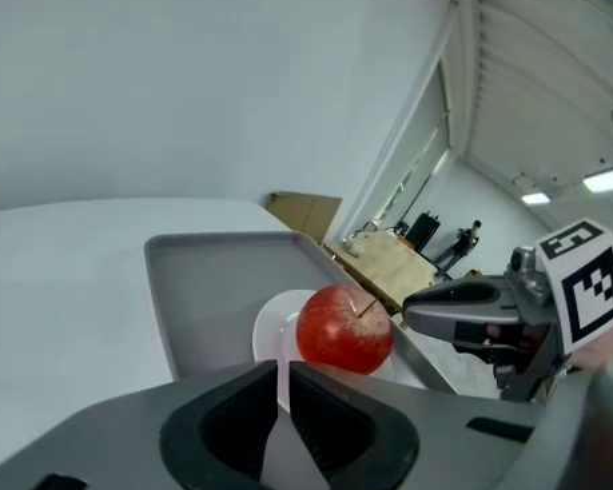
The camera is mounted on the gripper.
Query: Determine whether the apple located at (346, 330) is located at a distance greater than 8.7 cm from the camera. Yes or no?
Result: yes
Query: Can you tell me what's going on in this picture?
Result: A robot gripper is facing a red apple on a white plate in a grey tray on a white table, with another robotic device and a workshop-like room in the background.
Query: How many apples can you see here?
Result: There is one apple.
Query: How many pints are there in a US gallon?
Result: There are 8 pints in a US gallon.
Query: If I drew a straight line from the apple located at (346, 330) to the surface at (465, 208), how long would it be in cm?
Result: 507.1 cm
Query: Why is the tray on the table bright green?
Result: The tray is actually grey, not bright green.
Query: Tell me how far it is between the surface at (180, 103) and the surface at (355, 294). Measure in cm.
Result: 53.3 cm
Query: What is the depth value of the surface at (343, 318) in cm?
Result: 13.1 cm
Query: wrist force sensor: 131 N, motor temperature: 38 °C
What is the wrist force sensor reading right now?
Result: The wrist force sensor reads 131 N.
